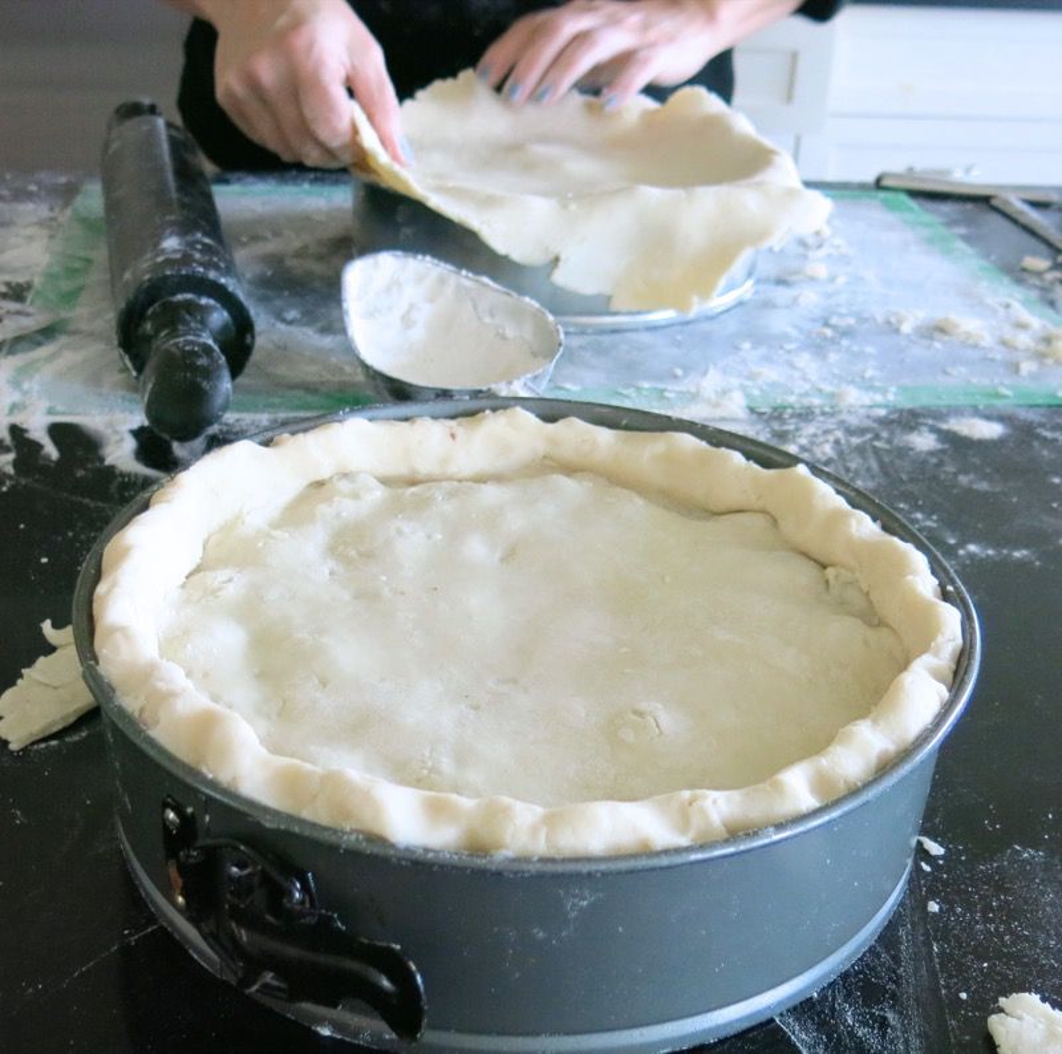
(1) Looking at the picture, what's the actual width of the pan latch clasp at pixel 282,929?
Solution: It's about 2.8 cm across.
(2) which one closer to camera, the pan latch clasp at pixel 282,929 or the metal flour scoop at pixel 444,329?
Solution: The nearer one is the pan latch clasp.
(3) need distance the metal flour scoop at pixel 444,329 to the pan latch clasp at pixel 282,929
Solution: Straight line: 35.1 cm.
